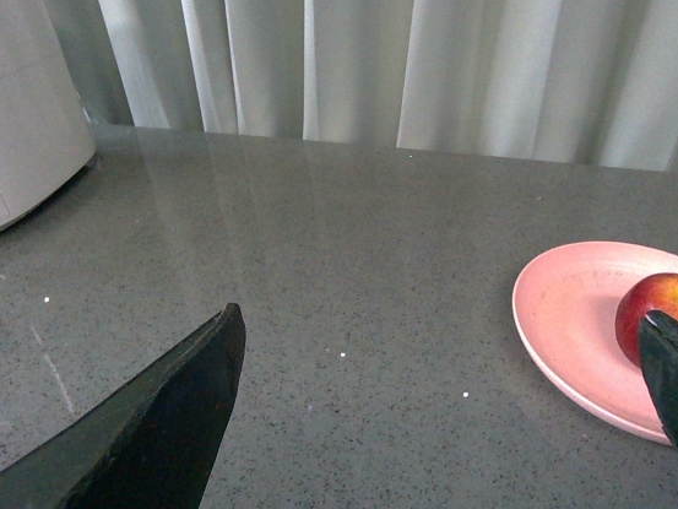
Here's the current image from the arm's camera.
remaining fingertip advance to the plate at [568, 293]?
Around 12 in forward.

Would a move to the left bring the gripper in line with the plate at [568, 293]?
No.

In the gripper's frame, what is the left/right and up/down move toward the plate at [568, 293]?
The gripper should go 6 in right and 9 in down.

